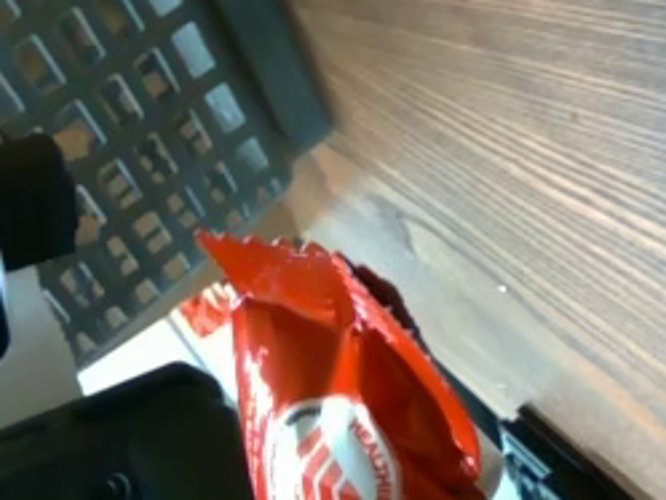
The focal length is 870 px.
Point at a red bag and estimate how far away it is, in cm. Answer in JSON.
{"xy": [367, 461], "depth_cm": 6.9}
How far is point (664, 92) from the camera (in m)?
0.209
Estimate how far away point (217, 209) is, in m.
0.476
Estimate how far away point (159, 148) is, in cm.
44.3
